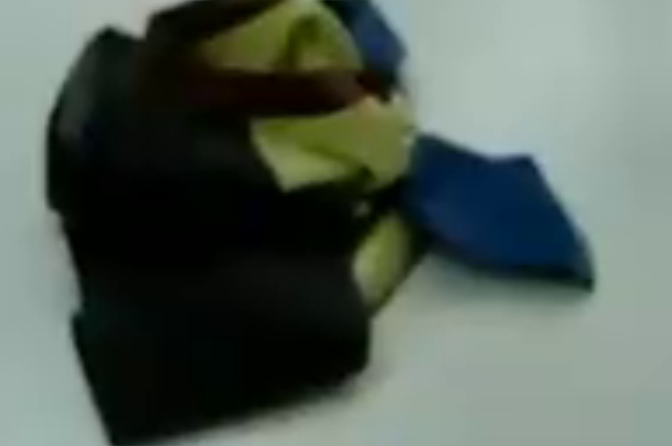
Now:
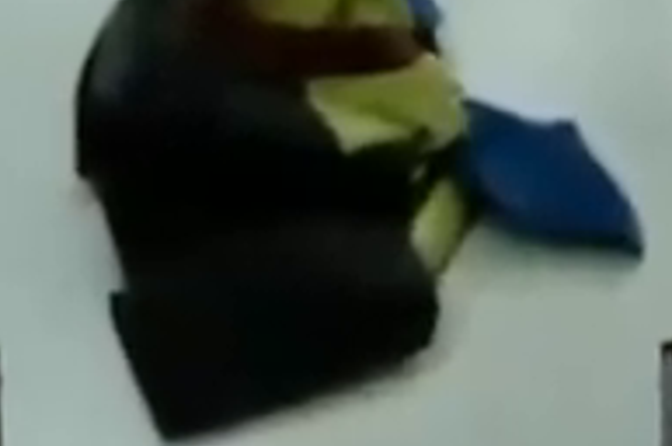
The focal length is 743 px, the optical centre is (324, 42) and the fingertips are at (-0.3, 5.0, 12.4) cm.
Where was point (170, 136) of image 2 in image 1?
[126, 174]
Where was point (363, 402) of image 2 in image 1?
[305, 421]
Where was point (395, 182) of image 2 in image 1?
[337, 219]
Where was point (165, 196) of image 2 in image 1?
[121, 230]
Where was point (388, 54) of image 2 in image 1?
[328, 97]
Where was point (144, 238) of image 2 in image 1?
[102, 268]
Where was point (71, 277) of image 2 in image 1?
[38, 302]
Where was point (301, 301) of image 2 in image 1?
[242, 329]
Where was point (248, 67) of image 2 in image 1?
[198, 110]
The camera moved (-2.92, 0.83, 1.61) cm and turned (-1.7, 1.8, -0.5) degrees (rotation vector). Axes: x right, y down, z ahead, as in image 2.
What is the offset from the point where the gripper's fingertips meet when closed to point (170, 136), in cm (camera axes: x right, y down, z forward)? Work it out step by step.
Match in image 1: (126, 174)
Lens distortion: too large to triangulate
Estimated depth ≈ 23.5 cm
Right of the camera = (x - centre x) * depth / focal length = (170 - 324) * 23.5 / 743 = -4.9 cm
Down from the camera = (y - centre y) * depth / focal length = (136 - 42) * 23.5 / 743 = 3.0 cm
Offset = (right, down, depth) - fingertips = (-4.9, 3.0, 23.5) - (-0.3, 5.0, 12.4) = (-4.6, -2.0, 11.1) cm
If I closed now, would that point be between the fingertips? no
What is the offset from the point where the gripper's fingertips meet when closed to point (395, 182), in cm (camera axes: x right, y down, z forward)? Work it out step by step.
Match in image 1: (337, 219)
Lens distortion: small
With the camera's turn undone = (337, 219) rotated by (1.7, -1.8, 0.5) degrees = (312, 196)
Disparity in x = 312 - 395 = -83 px
Pixels from centre = 312 - 324 = -12 px
Depth = (focal length * move right - pixels from centre * move ahead) / disparity = (743 * (-2.92) - (-12) * 1.61) / (-83) = (-2169.56 - (-19.32)) / (-83) = -2150.24 / (-83) = 25.9 cm
Right of the camera = (x - centre x) * depth / focal length = (395 - 324) * 25.9 / 743 = 2.5 cm
Down from the camera = (y - centre y) * depth / focal length = (182 - 42) * 25.9 / 743 = 4.9 cm
Offset = (right, down, depth) - fingertips = (2.5, 4.9, 25.9) - (-0.3, 5.0, 12.4) = (2.8, -0.1, 13.5) cm
If I closed now, would that point be between the fingertips? no
